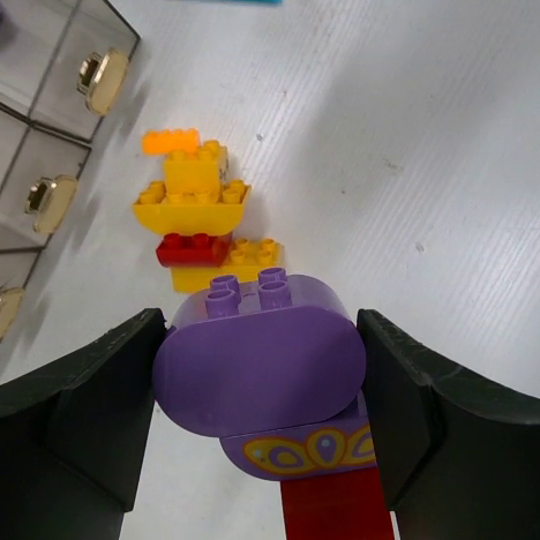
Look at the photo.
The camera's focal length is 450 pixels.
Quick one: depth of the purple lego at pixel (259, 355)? About 12.9 centimeters from the camera.
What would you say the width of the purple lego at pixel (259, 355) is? Roughly 6.0 centimeters.
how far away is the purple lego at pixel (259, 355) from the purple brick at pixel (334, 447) Around 3.8 centimeters.
